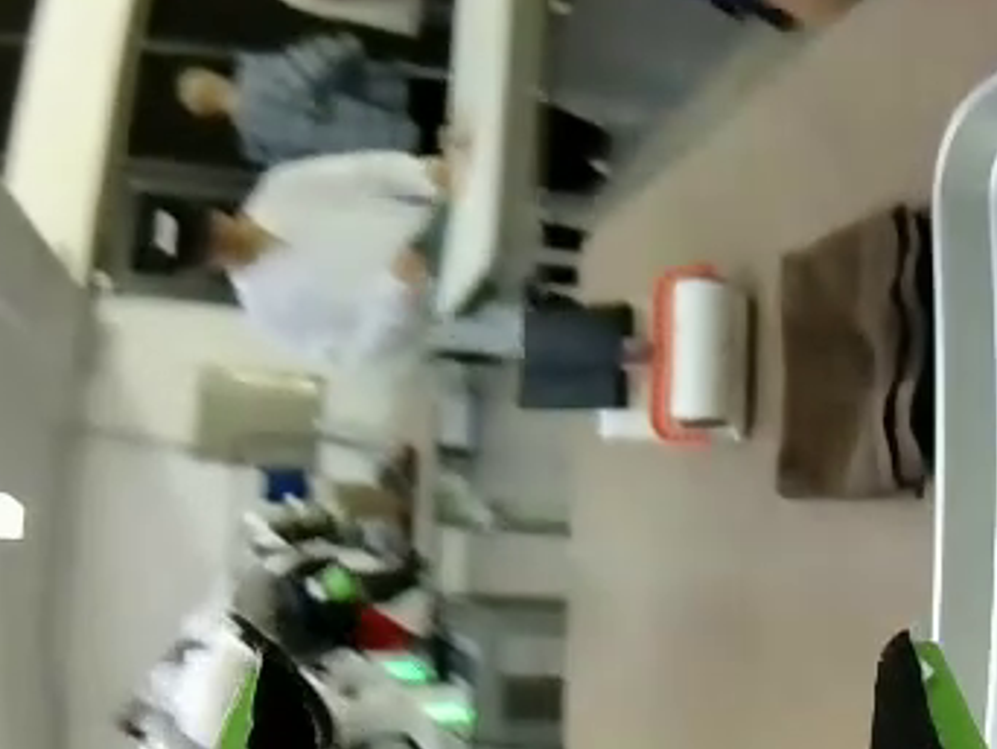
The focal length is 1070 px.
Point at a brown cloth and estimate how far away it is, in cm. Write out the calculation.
Position in the image: (855, 289)
Edge pixels: (855, 222), (855, 496)
Size in pixels = 496 − 222 = 274 px
Actual size ≈ 16.2 cm
Distance = focal length × actual size / size in pixels = 1070 × 16.2 / 274 = 63.3 cm
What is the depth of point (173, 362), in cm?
574.4
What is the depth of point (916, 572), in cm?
54.6
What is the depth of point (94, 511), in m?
5.42
